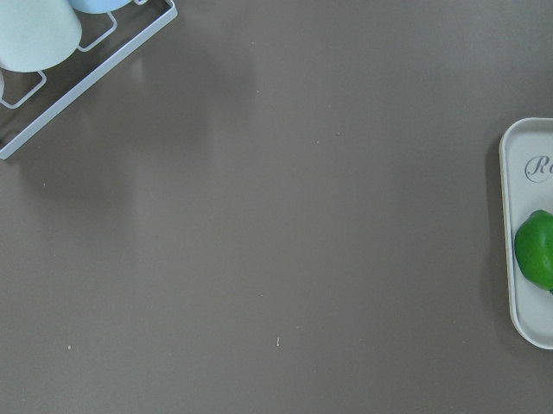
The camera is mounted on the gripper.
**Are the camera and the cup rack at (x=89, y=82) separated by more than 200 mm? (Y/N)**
Y

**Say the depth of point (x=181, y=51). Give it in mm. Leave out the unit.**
400

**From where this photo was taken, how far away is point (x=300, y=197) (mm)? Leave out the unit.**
384

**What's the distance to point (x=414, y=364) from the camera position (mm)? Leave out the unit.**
366

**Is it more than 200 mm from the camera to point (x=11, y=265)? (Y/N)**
Y

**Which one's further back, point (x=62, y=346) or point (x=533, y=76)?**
point (x=533, y=76)

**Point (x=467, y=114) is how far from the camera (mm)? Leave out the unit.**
402

